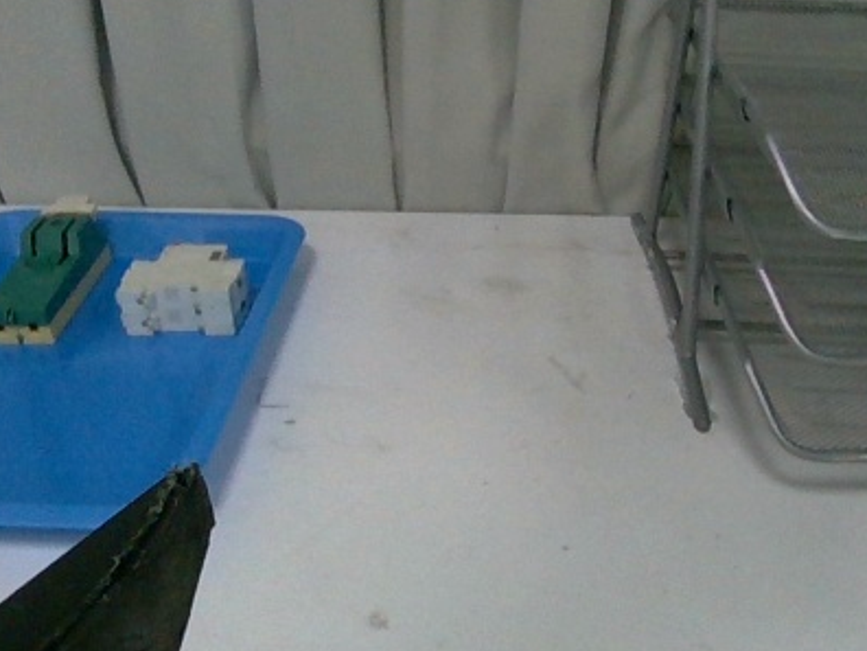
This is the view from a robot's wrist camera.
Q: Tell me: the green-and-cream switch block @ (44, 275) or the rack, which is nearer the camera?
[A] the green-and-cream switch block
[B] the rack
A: [B] the rack
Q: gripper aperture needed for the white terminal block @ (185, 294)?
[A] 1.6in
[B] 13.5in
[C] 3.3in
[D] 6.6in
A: [C] 3.3in
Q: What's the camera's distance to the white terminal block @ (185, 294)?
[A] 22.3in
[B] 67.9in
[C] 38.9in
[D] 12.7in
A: [A] 22.3in
